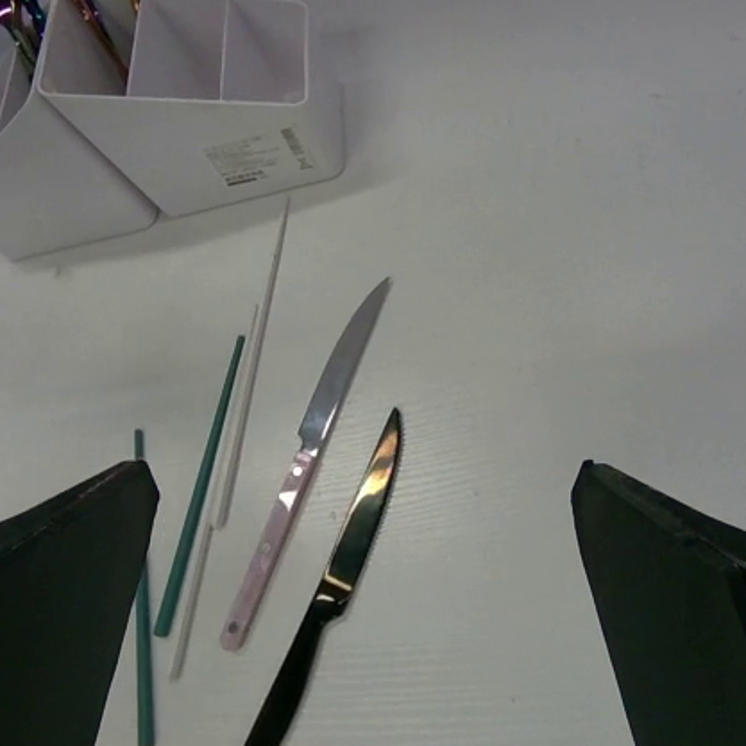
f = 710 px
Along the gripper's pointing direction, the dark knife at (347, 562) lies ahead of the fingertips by 3.6 inches.
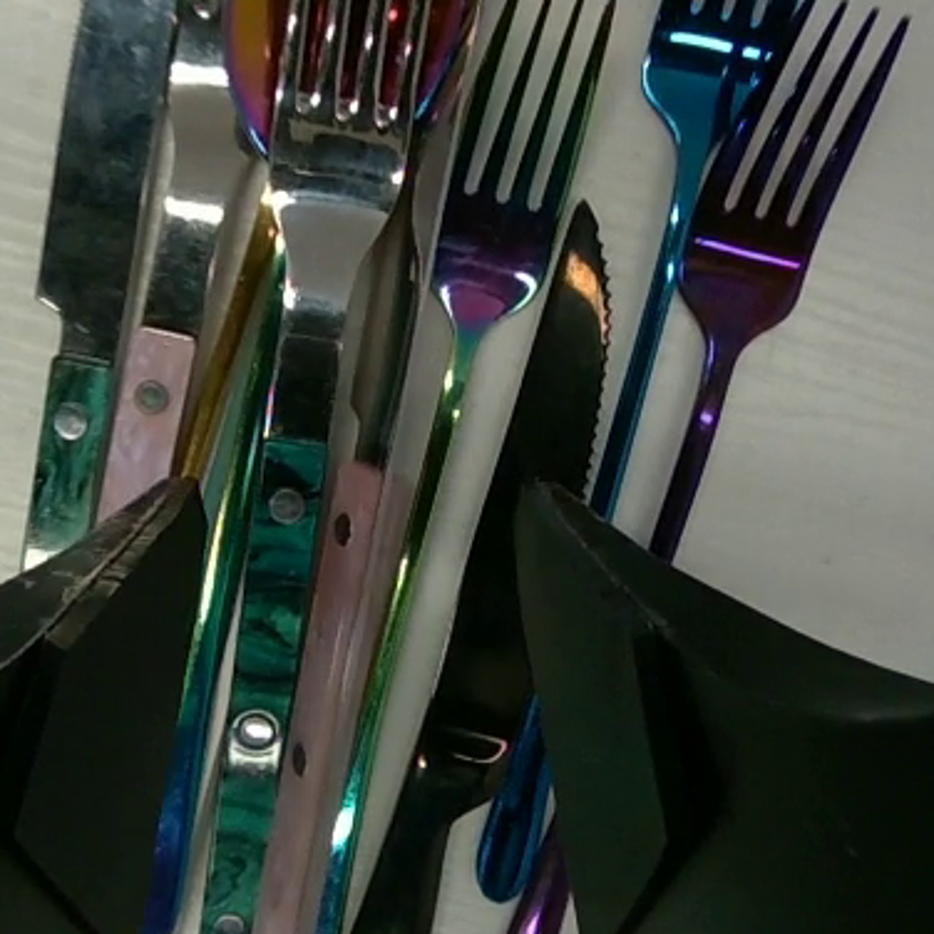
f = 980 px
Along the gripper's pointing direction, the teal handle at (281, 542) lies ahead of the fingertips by 0.4 inches.
